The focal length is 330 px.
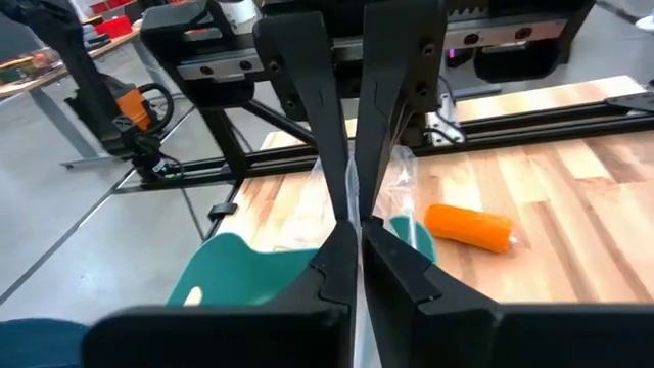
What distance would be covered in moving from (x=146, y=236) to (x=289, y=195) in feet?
5.781

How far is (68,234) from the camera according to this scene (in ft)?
7.325

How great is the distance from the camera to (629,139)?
50.3 cm

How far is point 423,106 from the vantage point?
15.2cm

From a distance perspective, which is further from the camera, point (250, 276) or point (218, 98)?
point (250, 276)

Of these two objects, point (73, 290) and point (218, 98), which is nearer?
point (218, 98)

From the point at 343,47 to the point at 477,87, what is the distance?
2.425 m

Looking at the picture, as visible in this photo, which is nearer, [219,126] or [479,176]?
[479,176]

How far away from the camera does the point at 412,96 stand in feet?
0.474

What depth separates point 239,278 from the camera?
0.430 meters

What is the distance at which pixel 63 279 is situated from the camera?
1909 millimetres

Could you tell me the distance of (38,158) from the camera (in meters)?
3.513

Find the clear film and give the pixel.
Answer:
(354, 200)

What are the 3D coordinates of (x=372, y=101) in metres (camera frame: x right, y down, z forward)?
(0.016, -0.028, 0.112)

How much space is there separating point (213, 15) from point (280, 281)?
0.365 meters

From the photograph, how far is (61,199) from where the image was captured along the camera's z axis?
2.702m

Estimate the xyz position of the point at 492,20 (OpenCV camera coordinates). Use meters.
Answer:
(0.068, -0.066, 0.133)

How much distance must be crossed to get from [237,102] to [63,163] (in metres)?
4.051
